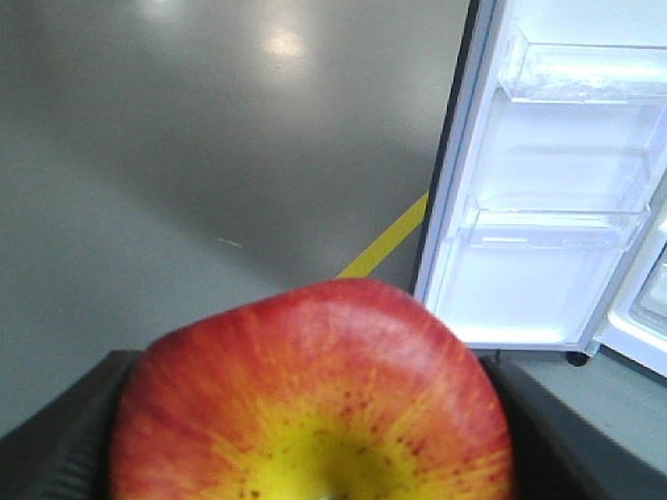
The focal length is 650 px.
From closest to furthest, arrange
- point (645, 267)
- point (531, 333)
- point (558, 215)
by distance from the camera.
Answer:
point (558, 215) < point (645, 267) < point (531, 333)

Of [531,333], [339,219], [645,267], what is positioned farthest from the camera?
[339,219]

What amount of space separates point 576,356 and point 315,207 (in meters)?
0.74

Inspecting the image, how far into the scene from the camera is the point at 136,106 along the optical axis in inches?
81.92

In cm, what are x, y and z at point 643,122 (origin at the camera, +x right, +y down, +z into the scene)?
(46.6, -19.3, 99.6)

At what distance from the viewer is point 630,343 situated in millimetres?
1401

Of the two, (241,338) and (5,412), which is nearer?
(241,338)

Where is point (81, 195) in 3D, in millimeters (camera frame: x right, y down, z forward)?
(-683, -146, 1741)

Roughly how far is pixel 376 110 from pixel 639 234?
1171 mm

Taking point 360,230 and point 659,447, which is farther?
point 360,230

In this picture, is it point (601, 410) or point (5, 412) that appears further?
point (601, 410)

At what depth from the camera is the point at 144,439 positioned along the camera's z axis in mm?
90

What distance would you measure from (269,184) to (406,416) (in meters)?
1.75

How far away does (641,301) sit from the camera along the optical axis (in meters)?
1.38

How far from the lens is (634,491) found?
7.7 centimetres

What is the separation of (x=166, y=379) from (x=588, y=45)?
0.93 metres

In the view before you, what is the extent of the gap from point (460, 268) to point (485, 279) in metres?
0.06

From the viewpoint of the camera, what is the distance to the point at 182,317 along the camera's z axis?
1.46m

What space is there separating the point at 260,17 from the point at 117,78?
2.314 feet

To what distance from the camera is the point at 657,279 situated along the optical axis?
4.327ft

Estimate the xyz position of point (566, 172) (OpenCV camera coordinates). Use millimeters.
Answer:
(372, -125, 1057)

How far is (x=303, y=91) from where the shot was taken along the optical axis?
220.7 centimetres

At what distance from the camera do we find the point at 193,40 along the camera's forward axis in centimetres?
244.0
